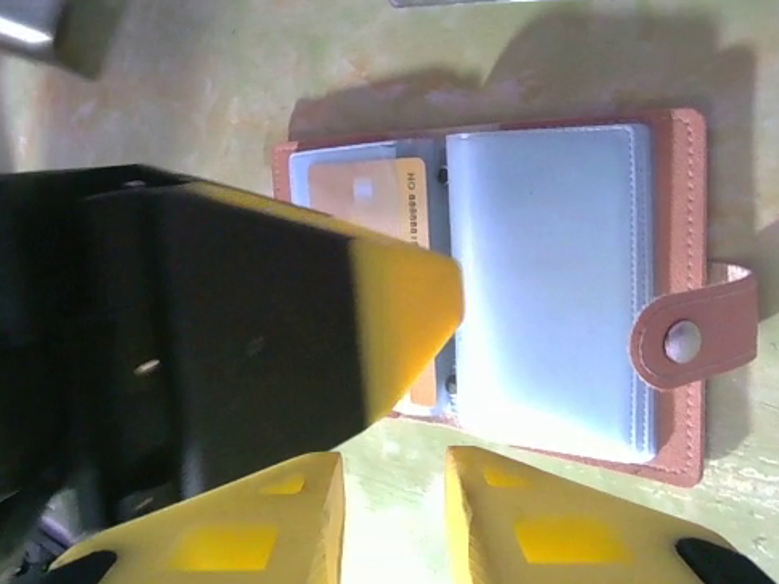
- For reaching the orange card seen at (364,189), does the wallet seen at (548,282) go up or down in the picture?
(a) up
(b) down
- (a) up
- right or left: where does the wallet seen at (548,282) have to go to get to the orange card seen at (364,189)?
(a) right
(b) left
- (b) left
